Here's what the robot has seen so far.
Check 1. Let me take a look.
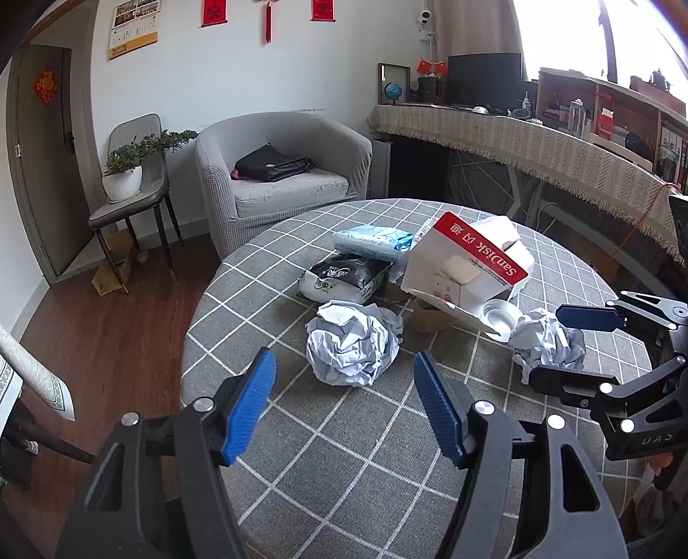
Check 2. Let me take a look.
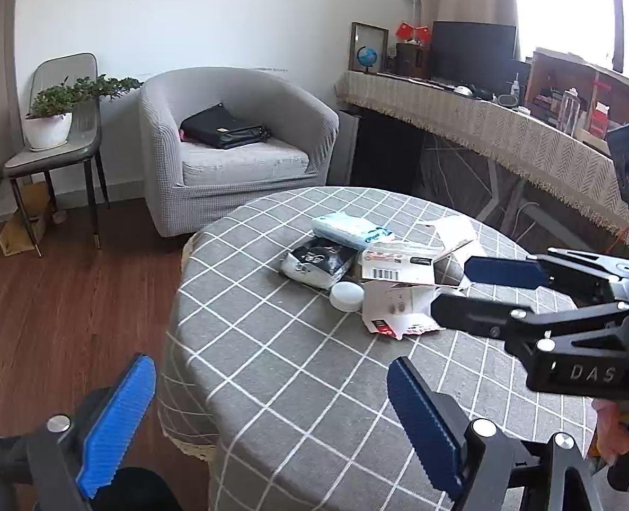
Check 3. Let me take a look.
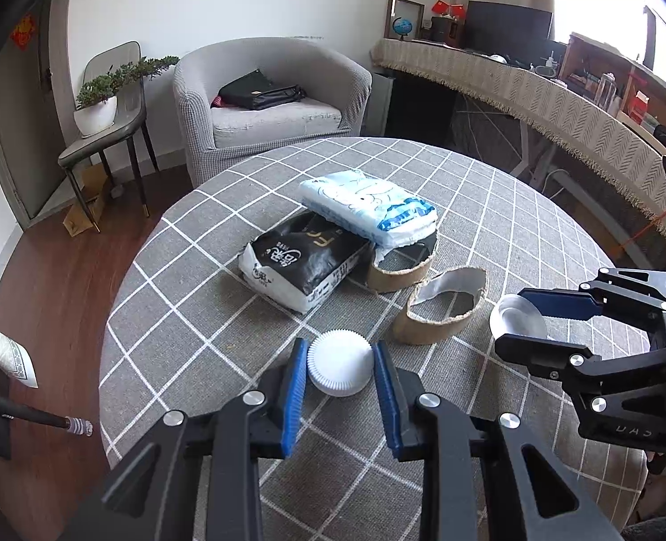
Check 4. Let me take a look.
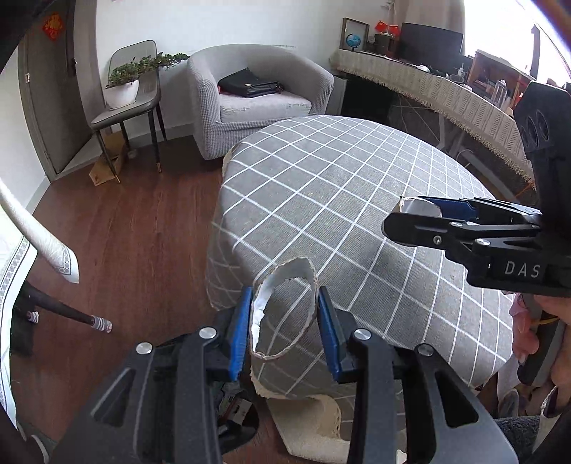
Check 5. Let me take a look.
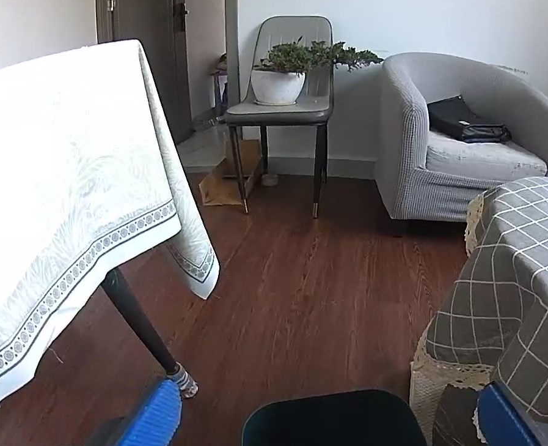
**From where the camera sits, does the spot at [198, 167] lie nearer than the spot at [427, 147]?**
no

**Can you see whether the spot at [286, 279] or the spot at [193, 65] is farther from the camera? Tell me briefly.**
The spot at [193, 65].

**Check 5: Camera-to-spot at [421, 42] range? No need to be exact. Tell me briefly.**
About 1513mm.

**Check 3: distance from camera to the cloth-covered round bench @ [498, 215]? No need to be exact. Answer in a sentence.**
It's about 228mm away.

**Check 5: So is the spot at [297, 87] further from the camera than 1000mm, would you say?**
yes

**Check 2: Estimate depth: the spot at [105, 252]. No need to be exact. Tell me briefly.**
1119mm.

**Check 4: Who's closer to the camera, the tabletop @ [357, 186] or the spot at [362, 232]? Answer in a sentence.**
Pretty sure it's the spot at [362, 232].

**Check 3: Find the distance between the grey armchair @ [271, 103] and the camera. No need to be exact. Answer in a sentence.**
The depth is 914mm.

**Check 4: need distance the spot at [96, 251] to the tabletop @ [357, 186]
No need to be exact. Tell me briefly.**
Straight line: 1063mm.

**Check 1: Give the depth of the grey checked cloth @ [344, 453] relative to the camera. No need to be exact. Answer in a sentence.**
That's 120mm.

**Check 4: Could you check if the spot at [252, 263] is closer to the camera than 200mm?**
yes

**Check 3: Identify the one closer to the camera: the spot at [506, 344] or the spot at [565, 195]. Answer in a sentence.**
The spot at [506, 344] is closest.

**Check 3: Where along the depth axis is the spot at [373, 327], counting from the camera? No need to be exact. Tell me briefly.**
141mm, roughly.

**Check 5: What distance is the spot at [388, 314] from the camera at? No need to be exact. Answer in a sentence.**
The camera is 983mm from the spot at [388, 314].

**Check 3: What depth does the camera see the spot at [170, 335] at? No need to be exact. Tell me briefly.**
Estimated at 126mm.

